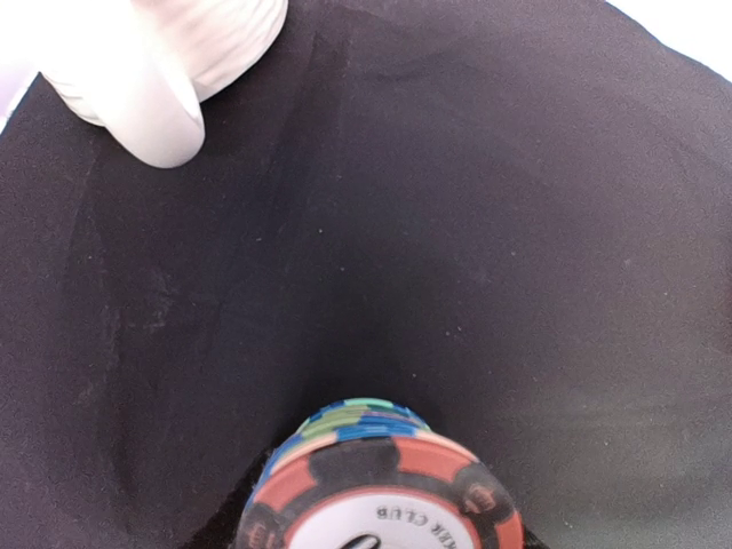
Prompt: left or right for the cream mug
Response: Left

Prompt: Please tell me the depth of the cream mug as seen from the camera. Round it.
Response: 6 cm

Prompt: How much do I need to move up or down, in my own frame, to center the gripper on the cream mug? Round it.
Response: Up: 10 cm

